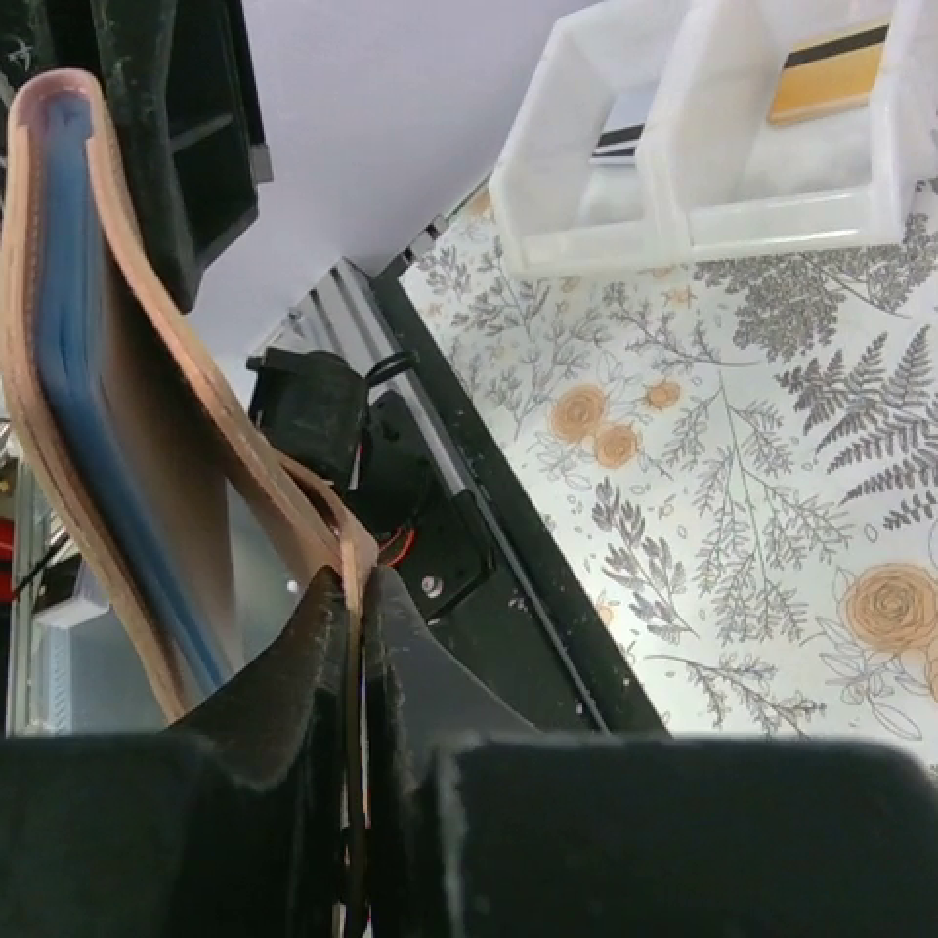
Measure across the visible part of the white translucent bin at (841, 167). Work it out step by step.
Physical span ~ 24.5 cm
Opposite edges: (511, 137), (935, 137)
Span in pixels = 935 - 511 = 424 px
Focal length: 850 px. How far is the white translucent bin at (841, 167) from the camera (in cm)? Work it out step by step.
Distance = focal length * physical span / span in pixels = 850 * 24.5 / 424 = 49.1 cm
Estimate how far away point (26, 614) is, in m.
0.99
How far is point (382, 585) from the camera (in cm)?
12.9
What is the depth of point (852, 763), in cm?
3.3
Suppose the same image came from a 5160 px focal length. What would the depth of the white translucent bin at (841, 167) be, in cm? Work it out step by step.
Distance = focal length * physical span / span in pixels = 5160 * 24.5 / 424 = 298.2 cm
